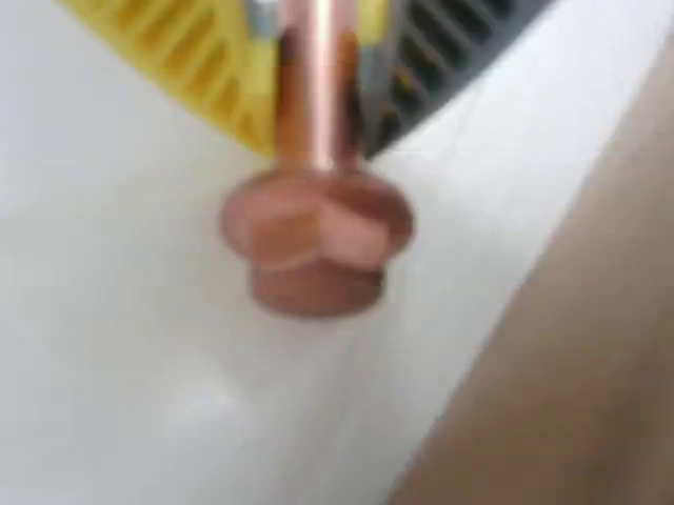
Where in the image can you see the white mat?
(125, 347)

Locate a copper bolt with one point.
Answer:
(317,211)

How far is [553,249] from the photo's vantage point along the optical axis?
0.411 feet
